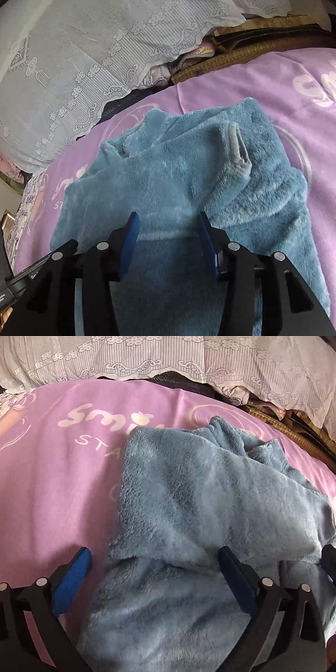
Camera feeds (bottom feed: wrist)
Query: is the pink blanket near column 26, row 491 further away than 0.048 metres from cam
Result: Yes.
